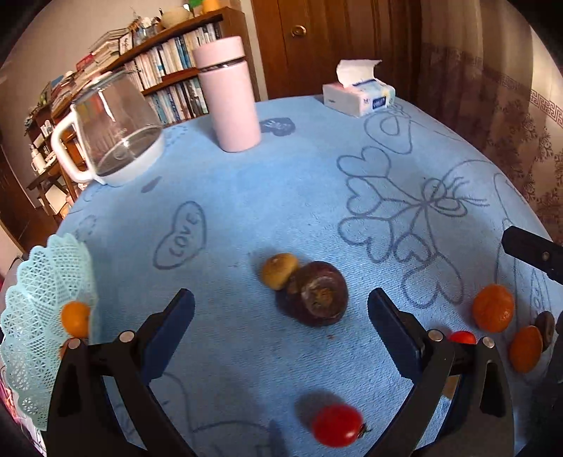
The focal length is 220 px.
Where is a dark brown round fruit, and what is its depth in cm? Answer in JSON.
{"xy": [315, 297], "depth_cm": 12.4}
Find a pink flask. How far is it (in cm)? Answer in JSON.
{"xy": [221, 64], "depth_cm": 19.0}
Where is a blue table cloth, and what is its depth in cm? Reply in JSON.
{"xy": [387, 197], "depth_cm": 19.7}
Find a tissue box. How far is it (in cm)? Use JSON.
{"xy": [362, 99], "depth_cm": 29.7}
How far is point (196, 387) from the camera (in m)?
0.110
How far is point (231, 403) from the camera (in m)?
0.103
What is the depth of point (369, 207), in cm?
19.3
